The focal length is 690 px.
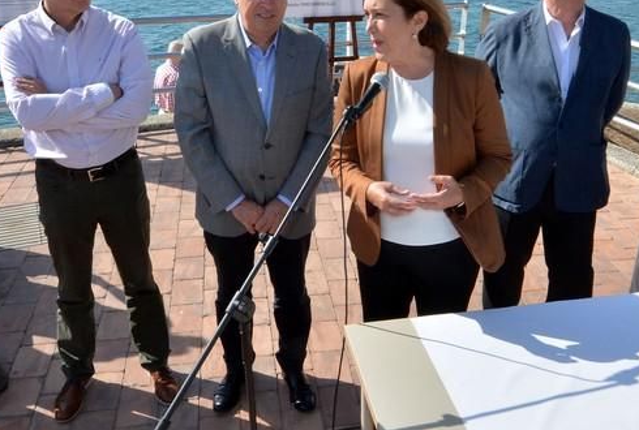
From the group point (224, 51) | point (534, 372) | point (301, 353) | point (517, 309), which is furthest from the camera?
point (301, 353)

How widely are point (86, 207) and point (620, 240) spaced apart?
3321 mm

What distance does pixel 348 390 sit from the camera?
3158 mm

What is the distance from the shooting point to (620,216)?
4722 mm

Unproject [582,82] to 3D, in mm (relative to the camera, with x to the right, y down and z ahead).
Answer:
(1051, -529, 2668)

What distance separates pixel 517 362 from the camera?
6.16 ft

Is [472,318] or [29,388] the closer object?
[472,318]

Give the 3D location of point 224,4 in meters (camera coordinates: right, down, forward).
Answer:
(-4.00, -9.12, 30.53)

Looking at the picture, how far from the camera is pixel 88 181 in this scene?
2791 millimetres

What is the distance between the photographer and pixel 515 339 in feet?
6.54

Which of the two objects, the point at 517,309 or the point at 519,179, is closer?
the point at 517,309

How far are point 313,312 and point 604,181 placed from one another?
172 centimetres

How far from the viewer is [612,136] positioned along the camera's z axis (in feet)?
22.2

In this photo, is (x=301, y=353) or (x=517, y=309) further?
(x=301, y=353)

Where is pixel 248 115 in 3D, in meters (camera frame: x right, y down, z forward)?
(-0.25, -0.37, 2.59)

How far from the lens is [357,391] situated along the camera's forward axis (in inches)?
124

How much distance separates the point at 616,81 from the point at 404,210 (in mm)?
1169

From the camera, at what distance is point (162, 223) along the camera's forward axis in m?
4.86

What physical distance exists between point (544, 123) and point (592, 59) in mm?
311

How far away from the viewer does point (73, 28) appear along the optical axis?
2.74 meters

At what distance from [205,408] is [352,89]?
1.59 meters

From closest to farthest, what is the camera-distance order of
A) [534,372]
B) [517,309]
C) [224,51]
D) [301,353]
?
[534,372] < [517,309] < [224,51] < [301,353]

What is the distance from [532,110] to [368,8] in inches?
36.1
